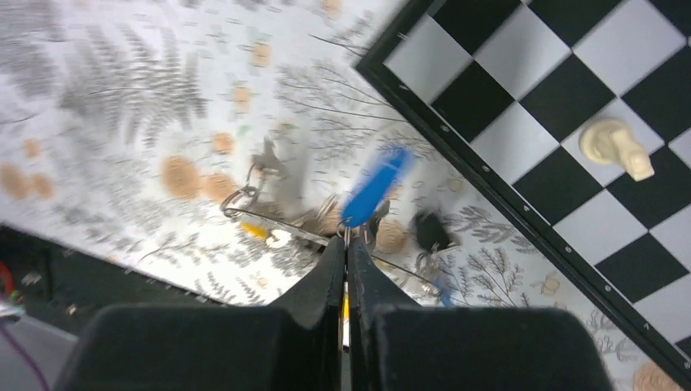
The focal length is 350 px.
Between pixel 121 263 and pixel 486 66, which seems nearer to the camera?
pixel 486 66

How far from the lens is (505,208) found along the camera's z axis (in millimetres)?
221

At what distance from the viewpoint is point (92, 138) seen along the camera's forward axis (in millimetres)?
322

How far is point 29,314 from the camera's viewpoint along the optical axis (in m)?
0.429

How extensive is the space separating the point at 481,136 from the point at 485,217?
63mm

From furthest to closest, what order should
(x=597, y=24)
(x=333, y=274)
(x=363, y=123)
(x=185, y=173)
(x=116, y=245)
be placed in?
(x=116, y=245)
(x=185, y=173)
(x=363, y=123)
(x=597, y=24)
(x=333, y=274)

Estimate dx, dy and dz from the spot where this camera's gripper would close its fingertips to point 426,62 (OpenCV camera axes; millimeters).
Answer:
(47, -100, 59)

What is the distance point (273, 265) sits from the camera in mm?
310

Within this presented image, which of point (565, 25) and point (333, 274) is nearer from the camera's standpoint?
point (333, 274)

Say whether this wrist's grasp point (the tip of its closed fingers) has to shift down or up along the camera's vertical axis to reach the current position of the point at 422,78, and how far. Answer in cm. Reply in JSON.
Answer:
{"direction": "up", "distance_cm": 9.1}

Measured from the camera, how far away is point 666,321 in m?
0.216

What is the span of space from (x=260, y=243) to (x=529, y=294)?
0.711 feet

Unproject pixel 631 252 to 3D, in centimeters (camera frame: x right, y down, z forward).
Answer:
(17.0, 3.2, 21.0)

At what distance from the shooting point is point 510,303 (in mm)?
262

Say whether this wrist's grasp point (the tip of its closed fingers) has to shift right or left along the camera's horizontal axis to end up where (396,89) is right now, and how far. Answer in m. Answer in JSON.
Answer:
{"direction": "right", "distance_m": 0.030}

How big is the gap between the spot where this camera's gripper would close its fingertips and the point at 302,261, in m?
0.159

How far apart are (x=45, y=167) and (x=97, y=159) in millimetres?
72

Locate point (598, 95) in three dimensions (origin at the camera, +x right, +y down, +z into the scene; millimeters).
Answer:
(136, -57, 190)

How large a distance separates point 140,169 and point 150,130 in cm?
4.0

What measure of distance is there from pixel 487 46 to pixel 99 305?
0.452m

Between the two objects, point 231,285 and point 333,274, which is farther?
point 231,285

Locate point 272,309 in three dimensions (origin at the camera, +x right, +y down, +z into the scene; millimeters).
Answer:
(-7, 10, 33)

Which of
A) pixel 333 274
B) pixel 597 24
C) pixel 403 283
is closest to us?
pixel 333 274

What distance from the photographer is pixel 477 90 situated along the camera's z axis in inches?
8.09

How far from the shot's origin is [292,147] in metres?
0.271

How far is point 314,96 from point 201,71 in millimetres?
95

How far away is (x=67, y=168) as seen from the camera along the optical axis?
0.342m
